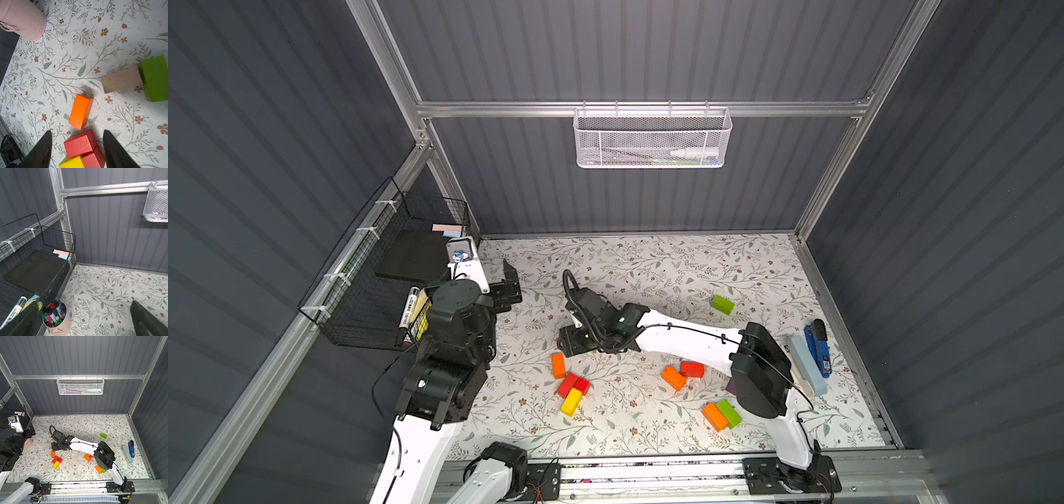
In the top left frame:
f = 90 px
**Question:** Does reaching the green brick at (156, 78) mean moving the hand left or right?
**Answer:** Right.

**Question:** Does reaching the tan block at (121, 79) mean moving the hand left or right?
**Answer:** Right.

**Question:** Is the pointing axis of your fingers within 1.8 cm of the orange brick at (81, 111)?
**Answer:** No.

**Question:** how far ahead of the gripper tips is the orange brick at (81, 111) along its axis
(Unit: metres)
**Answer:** 0.077 m.

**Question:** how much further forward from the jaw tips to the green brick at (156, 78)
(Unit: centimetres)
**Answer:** 6.2 cm.

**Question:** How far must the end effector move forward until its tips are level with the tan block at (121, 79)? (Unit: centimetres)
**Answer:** 7.9 cm.

